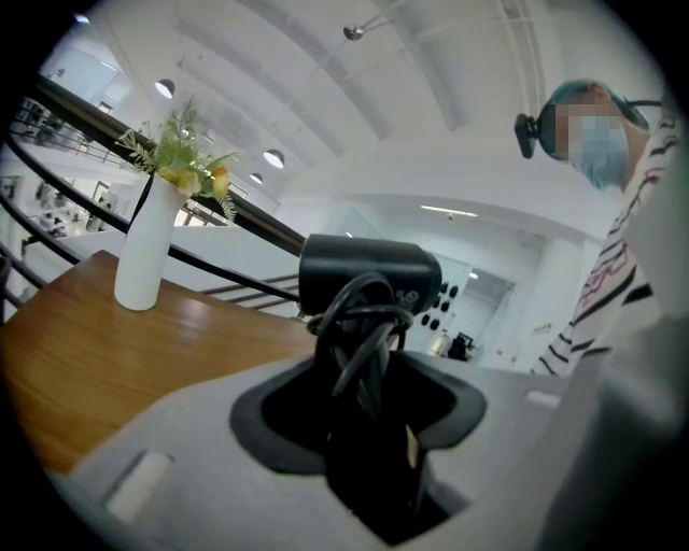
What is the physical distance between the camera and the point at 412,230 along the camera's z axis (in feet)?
12.13

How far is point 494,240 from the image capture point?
2.51 meters

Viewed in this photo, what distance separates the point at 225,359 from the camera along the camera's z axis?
242mm

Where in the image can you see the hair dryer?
(367,276)

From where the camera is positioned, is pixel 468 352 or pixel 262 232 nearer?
pixel 262 232

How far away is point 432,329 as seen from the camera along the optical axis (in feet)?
9.96

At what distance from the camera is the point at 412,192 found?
5.919 feet

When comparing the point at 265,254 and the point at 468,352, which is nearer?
the point at 265,254

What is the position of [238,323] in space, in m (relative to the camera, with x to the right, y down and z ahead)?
(-0.294, 0.129, 0.366)

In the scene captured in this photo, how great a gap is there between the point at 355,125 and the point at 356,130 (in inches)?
5.29

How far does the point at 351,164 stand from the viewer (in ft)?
9.56

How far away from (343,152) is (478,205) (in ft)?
10.72

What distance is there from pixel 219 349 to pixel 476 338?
4809 millimetres

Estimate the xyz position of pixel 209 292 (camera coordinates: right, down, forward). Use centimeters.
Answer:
(-148.8, 19.0, 138.6)

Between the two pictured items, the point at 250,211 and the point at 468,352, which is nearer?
the point at 250,211

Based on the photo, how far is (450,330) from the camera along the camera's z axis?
12.362 feet

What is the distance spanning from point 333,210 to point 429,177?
215.4cm

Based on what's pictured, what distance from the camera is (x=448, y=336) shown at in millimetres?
3759
